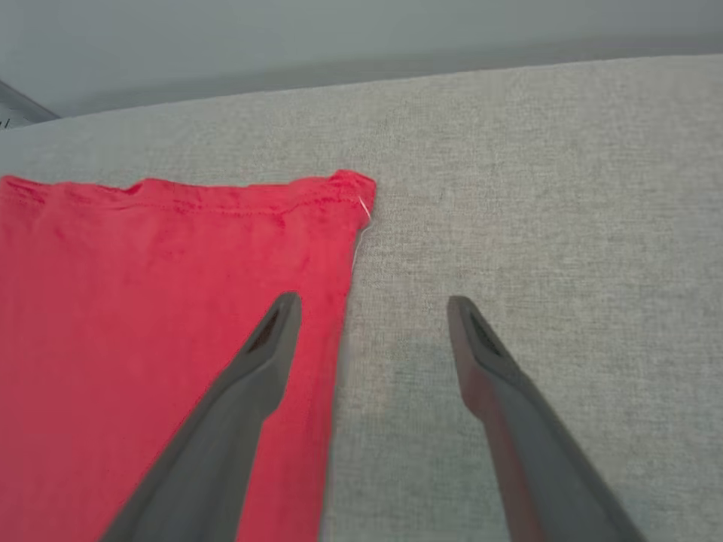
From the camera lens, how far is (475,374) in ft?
0.275

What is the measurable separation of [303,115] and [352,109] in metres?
0.030

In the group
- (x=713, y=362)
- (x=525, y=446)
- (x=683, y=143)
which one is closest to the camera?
(x=525, y=446)

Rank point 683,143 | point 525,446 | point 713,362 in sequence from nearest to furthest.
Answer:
point 525,446
point 713,362
point 683,143

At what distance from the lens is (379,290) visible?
17.1 cm

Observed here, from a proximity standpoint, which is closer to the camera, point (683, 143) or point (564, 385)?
point (564, 385)

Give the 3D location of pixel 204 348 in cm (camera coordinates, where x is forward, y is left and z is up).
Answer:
(17.7, 7.6, -3.8)

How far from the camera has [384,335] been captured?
165 millimetres

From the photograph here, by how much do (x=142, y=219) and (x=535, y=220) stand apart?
0.688 feet

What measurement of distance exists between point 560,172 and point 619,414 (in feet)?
0.358

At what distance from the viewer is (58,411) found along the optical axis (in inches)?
7.03

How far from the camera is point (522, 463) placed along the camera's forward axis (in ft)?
0.210

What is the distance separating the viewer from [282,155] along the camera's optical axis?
210 millimetres

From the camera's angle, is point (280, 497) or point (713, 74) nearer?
point (280, 497)

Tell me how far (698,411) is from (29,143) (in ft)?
1.389

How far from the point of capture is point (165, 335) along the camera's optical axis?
0.183 m

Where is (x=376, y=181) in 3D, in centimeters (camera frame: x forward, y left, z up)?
(19.2, -0.8, 4.7)

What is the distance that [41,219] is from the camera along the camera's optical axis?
224 millimetres

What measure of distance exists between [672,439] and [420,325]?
0.339 feet

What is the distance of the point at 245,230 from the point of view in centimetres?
19.7

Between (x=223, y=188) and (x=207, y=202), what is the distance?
0.012 meters

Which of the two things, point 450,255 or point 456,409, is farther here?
point 450,255

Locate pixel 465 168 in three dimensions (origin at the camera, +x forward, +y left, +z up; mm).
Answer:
(186, -53, 52)
